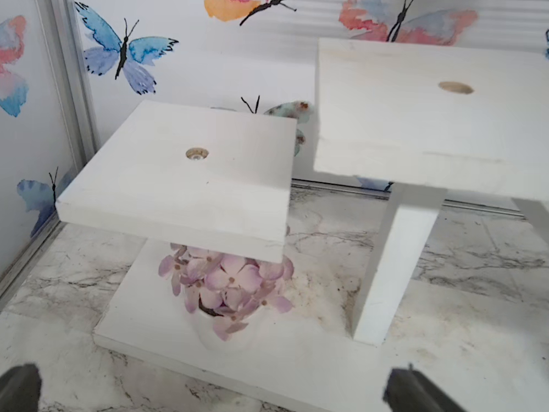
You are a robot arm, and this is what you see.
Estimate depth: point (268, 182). The depth is 261 millimetres.
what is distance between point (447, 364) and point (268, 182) Estimated: 219 millimetres.
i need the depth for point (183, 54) Around 466 millimetres.
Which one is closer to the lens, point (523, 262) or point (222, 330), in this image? Pretty sure it's point (222, 330).
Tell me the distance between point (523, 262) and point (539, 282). My estimate is 26 millimetres.
